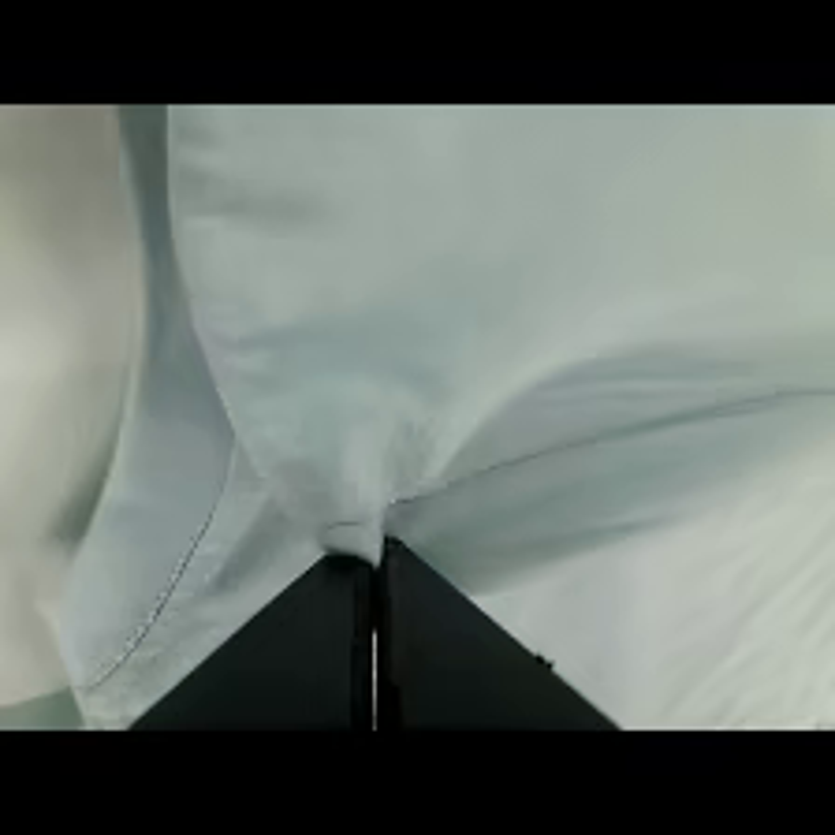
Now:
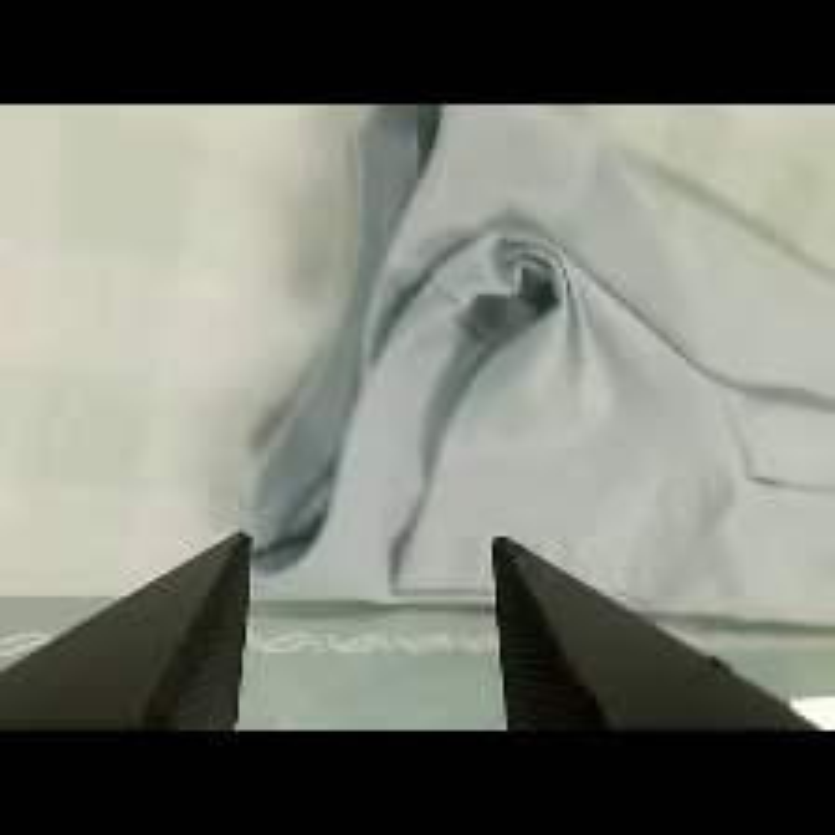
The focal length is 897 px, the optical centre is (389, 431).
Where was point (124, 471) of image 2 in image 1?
out of view
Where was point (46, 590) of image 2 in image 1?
out of view
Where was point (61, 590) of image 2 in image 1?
out of view
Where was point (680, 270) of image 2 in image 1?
out of view
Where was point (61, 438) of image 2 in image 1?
out of view
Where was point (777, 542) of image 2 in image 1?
out of view
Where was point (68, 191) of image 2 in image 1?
out of view
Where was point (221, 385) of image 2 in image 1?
out of view
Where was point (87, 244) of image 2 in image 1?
out of view
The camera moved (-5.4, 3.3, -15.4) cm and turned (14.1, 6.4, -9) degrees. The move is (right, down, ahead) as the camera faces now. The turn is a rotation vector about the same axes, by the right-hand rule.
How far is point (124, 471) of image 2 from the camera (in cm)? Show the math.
Match in image 1: out of view, so can't triangulate
Estimated depth ≈ 30.3 cm
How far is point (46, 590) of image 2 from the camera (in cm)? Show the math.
Match in image 1: out of view, so can't triangulate
Estimated depth ≈ 30.1 cm
